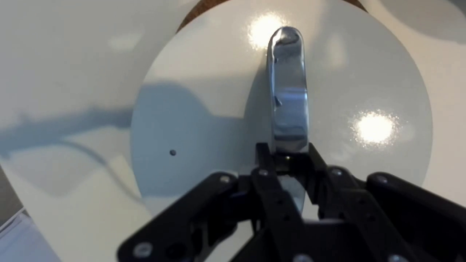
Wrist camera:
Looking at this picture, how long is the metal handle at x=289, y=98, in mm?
Probably 75 millimetres.

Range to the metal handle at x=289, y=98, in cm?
Its depth is about 15.7 centimetres.

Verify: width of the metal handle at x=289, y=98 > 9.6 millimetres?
Yes.

